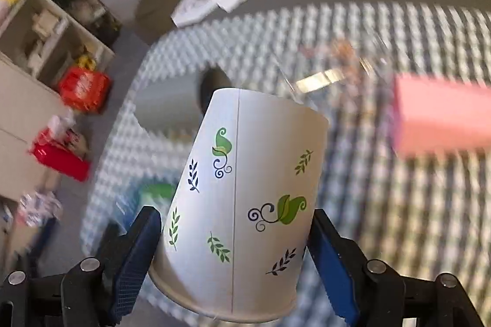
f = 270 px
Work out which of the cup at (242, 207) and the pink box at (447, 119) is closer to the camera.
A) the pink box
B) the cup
B)

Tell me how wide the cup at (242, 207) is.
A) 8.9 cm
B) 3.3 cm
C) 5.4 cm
C)

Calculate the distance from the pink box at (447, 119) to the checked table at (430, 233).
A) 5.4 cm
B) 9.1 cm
B)

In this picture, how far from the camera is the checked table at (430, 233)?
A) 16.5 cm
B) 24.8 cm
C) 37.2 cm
A)

